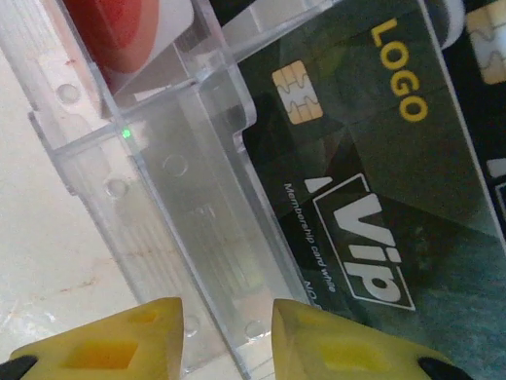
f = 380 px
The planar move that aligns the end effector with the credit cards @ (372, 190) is 0.03 m to the right and 0.04 m up.
